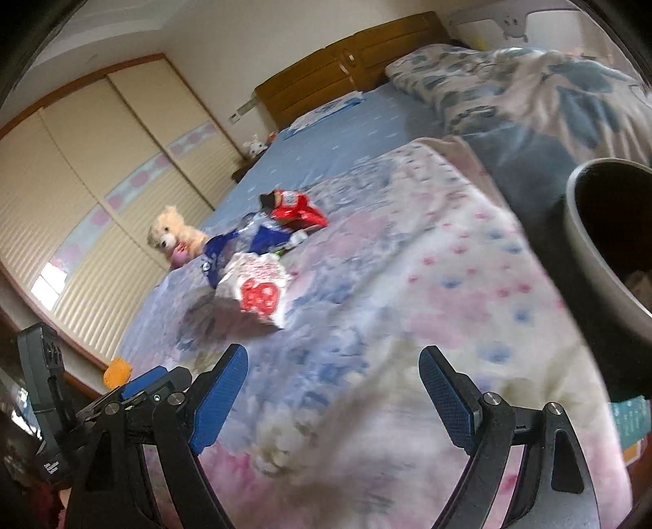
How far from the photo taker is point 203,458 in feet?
0.530

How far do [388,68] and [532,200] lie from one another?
6.469ft

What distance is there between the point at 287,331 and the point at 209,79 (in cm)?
281.0

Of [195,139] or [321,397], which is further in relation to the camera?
[195,139]

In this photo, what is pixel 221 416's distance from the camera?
78 millimetres

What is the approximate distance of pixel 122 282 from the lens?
1137 millimetres

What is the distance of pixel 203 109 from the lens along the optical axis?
6.349ft

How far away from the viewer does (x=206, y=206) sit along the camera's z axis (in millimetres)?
1912

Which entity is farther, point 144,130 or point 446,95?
point 144,130

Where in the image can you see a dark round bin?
[606,239]

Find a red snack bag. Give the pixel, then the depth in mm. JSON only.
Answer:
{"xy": [296, 209], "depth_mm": 286}

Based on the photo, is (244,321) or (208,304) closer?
(244,321)

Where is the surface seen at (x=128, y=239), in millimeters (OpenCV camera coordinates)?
(-1315, -259, 1219)

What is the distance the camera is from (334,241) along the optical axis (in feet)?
0.908

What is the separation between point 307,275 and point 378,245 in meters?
0.080

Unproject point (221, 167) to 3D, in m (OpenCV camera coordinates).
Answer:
(-1.082, -1.096, 2.120)

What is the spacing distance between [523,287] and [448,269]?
59 millimetres

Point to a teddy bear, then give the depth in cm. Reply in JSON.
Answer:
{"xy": [174, 236], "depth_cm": 57.8}

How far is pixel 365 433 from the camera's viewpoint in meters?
0.125

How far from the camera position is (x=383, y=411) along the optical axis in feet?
0.423
